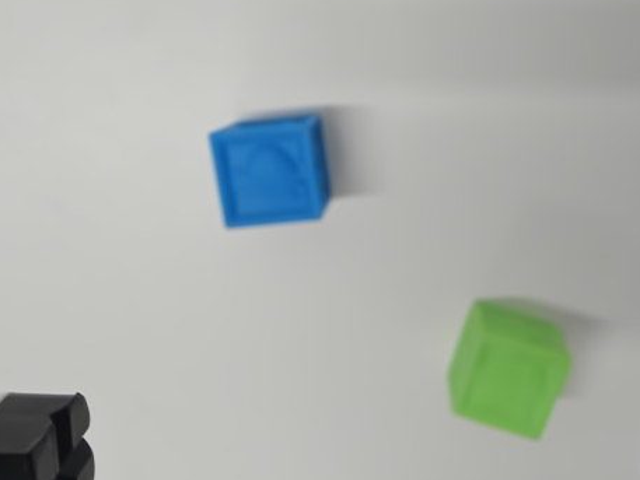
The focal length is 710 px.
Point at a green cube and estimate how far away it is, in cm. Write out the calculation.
Pixel: (510, 367)
Endpoints: (491, 425), (528, 315)
Apparent span = √((528 − 491)² + (425 − 315)²) = 116 px
Actual span ≈ 7.2 cm
Distance = focal length × actual span ÷ apparent span = 710 × 7.2 ÷ 116 = 44.1 cm
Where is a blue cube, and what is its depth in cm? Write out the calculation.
Pixel: (270, 158)
Endpoints: (264, 120), (277, 221)
Apparent span = √((277 − 264)² + (221 − 120)²) = 102 px
Actual span ≈ 5.6 cm
Distance = focal length × actual span ÷ apparent span = 710 × 5.6 ÷ 102 = 39.0 cm
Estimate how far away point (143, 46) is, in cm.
41.8
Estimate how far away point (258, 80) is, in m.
0.42
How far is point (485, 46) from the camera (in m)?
0.41
